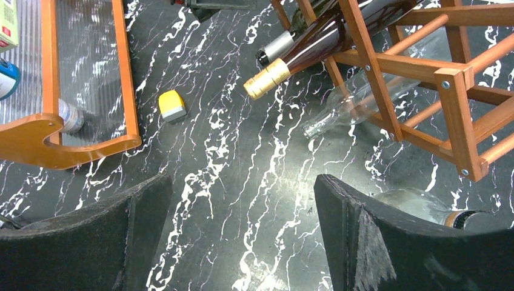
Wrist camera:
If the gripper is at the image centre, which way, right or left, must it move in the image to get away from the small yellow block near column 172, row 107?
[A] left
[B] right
B

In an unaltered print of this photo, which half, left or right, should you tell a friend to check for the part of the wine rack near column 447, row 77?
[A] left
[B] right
B

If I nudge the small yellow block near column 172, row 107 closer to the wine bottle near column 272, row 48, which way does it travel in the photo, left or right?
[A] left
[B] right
B

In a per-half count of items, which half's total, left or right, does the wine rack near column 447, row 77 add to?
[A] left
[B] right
B

